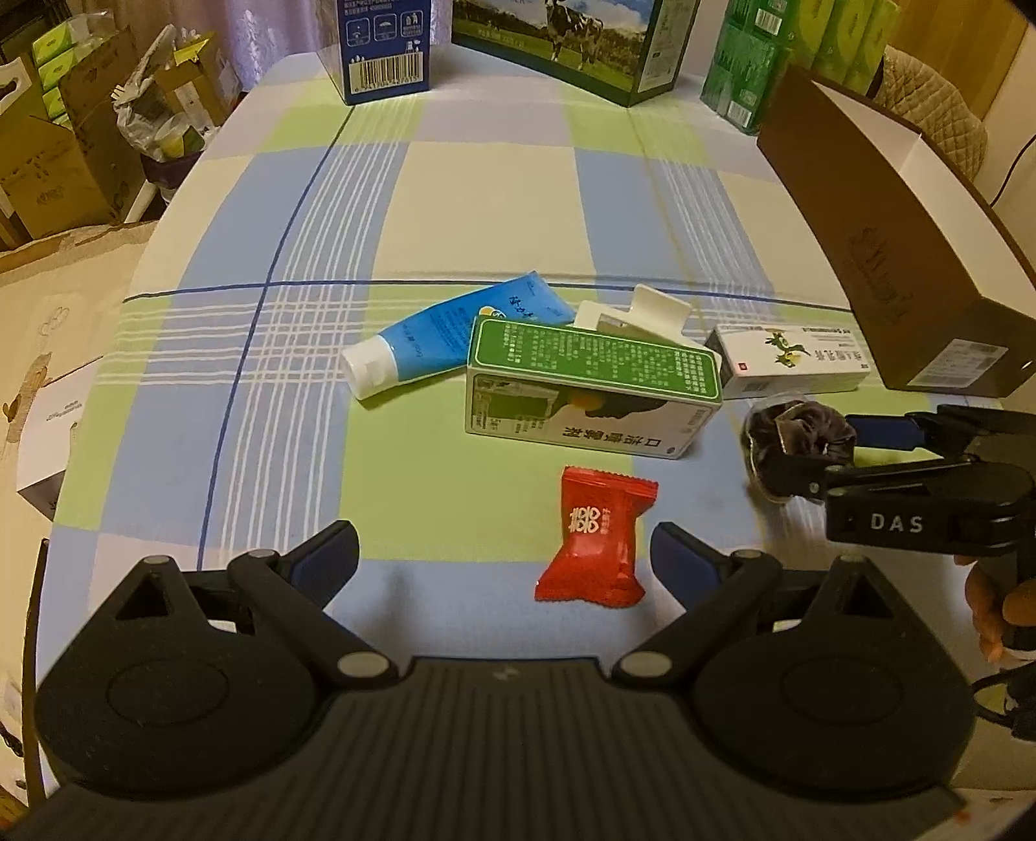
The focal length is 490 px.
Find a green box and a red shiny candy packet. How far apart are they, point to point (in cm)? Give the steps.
Green box: pixel (566, 387), depth ≈ 20.7 cm
Red shiny candy packet: pixel (602, 506), depth ≈ 21.3 cm
Offset in the image plane ≈ 5.6 cm
Depth offset = 21.3 - 20.7 = 0.6 cm
Total distance = sqrt(offset in the image plane^2 + depth offset^2) = sqrt(5.6^2 + 0.6^2) = 5.6 cm
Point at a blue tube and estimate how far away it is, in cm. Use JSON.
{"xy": [429, 343], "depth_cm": 25.3}
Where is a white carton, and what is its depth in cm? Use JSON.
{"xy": [768, 360], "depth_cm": 26.0}
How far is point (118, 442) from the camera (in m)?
0.222
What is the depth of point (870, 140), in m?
0.268
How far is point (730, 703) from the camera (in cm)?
4.9
